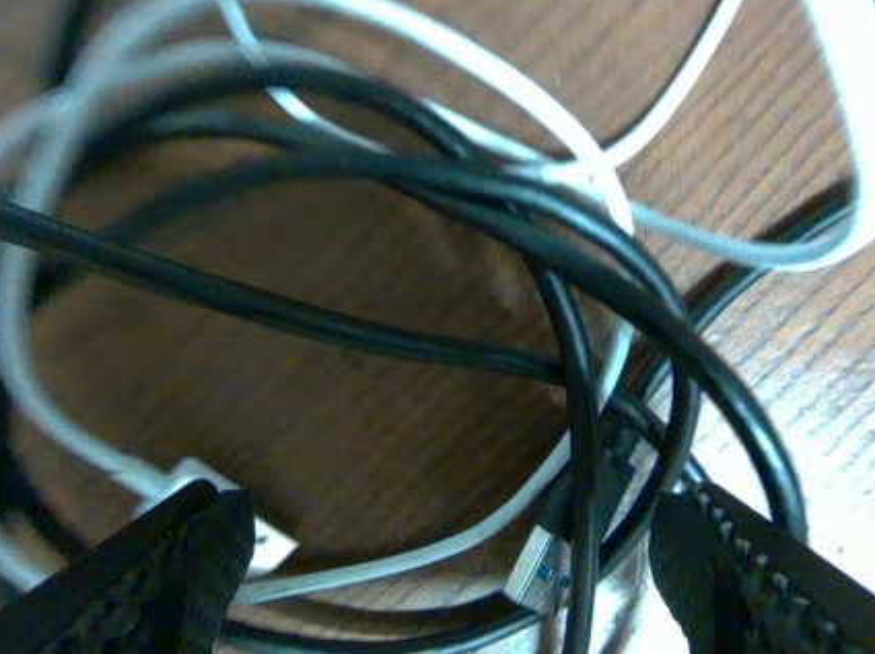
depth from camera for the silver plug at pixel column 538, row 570 116 mm.
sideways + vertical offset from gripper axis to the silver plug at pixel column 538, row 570 Right 15 mm, then down 24 mm.
